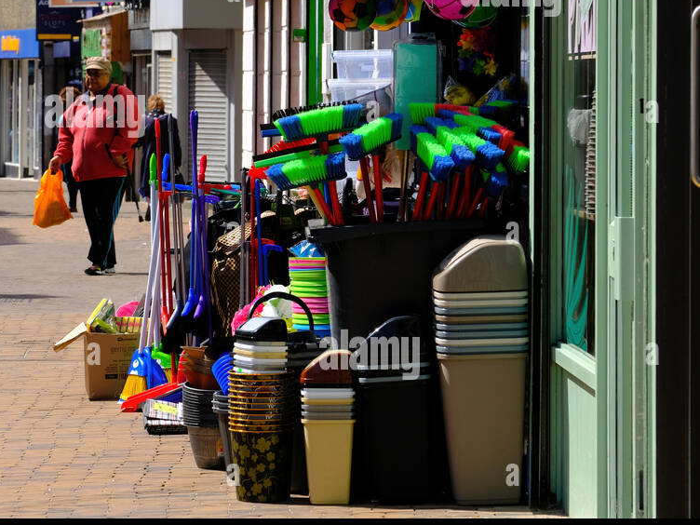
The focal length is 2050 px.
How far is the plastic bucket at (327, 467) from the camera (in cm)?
789.5
